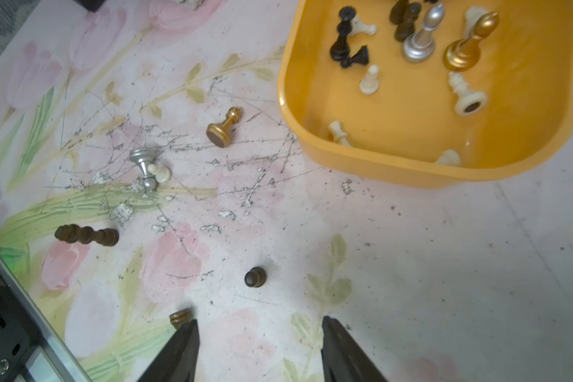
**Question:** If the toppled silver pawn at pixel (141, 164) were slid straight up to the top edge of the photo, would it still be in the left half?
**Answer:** Yes.

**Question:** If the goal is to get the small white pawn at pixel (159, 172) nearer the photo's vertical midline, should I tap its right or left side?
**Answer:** Left.

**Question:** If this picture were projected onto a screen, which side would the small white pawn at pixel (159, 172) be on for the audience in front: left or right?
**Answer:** Left.

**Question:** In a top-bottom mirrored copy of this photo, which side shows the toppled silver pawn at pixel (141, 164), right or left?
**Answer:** Left.

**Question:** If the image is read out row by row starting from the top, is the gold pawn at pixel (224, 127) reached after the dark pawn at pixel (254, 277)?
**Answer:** No.

